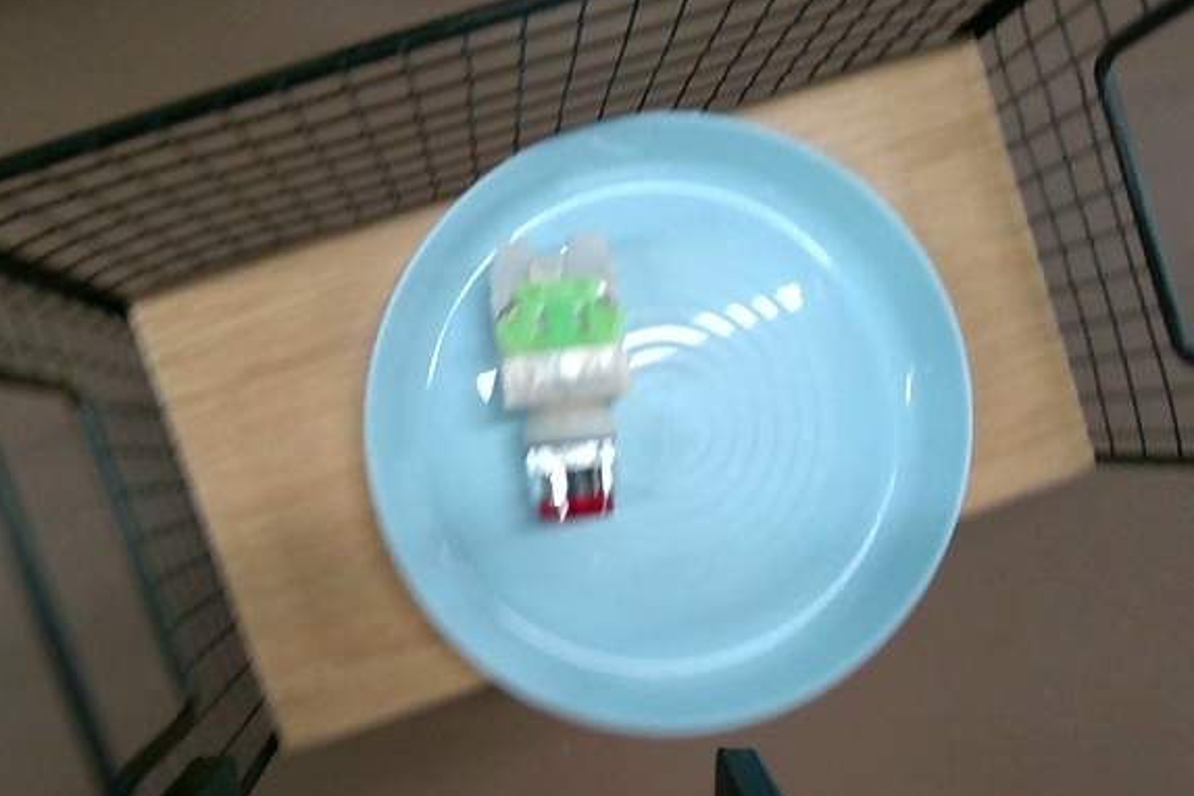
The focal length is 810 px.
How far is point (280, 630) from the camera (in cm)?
25.8
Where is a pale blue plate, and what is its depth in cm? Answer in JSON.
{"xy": [792, 415], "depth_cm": 26.1}
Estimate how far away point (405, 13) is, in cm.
39.8
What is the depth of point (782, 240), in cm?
25.3
